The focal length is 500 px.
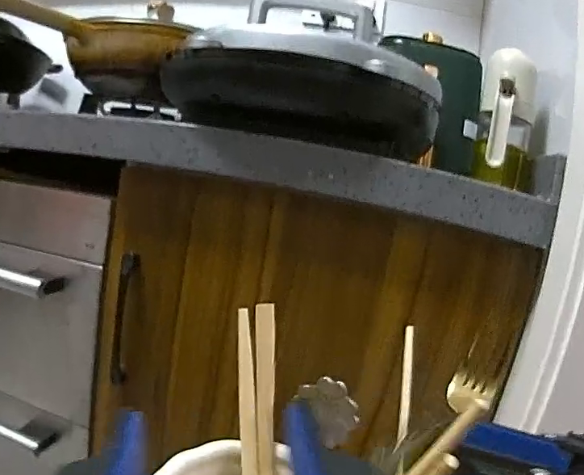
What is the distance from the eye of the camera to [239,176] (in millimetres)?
455

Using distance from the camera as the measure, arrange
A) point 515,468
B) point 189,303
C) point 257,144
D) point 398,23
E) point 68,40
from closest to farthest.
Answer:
point 515,468, point 257,144, point 189,303, point 68,40, point 398,23

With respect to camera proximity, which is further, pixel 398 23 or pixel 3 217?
pixel 398 23

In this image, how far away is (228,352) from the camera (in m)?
0.50

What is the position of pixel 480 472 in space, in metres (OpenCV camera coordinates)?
(0.075, 0.086, 0.165)

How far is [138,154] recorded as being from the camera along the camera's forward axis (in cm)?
46.7

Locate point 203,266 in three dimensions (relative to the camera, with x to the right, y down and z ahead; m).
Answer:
(-0.089, 0.029, 0.496)

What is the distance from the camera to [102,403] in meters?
0.53

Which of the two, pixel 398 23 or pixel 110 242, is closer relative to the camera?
pixel 110 242

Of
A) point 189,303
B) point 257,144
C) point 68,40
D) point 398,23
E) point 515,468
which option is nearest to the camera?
point 515,468

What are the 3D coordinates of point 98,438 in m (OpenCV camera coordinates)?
(-0.233, 0.243, 0.538)

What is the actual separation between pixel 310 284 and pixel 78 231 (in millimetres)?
262

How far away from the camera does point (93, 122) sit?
472 millimetres

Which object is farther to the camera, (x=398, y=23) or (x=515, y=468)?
(x=398, y=23)

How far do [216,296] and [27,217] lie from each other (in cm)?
25.1

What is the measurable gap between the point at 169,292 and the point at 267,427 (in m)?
0.34

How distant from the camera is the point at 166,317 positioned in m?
0.51

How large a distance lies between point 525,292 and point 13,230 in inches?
22.45

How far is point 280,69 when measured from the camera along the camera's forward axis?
1.357ft

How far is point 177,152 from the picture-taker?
461mm

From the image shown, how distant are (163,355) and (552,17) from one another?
0.59 m

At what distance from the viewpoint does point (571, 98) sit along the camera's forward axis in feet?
1.36

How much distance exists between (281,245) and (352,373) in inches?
5.71
